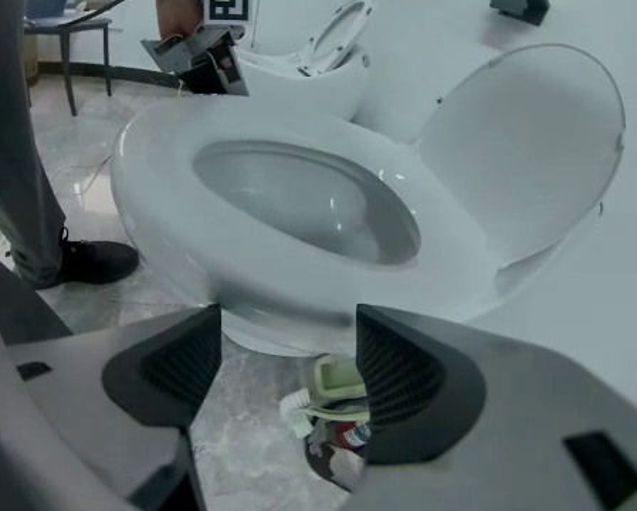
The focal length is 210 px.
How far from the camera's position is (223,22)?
0.14 m

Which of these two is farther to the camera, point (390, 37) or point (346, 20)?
point (390, 37)

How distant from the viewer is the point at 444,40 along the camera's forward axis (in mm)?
539

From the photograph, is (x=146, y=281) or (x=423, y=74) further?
(x=423, y=74)

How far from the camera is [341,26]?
0.60 metres

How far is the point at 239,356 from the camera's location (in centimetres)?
42.6

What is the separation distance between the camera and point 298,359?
1.563 feet

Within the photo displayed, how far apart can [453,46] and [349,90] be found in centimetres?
48.2

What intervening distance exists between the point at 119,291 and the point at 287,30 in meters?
1.69

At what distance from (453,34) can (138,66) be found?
71.38 inches

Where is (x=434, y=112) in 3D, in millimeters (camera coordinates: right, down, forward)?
(270, -297, 379)

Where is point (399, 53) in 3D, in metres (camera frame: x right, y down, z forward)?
(0.442, -0.952, 0.732)

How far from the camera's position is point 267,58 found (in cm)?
71.4

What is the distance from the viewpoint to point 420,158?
1.340ft

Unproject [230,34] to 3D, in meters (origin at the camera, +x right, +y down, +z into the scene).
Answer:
(-0.105, -0.273, 0.162)

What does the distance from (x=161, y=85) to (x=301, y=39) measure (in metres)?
1.05

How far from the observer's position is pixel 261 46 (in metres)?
0.96

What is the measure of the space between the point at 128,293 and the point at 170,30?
21.08 inches

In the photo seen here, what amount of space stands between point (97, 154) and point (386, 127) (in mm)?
1262

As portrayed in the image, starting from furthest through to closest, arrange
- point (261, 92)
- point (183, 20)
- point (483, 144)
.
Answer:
point (261, 92) → point (483, 144) → point (183, 20)

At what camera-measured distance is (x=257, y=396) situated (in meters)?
0.40

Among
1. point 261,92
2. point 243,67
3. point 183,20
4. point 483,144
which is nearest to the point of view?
point 183,20

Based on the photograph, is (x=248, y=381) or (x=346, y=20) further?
(x=346, y=20)
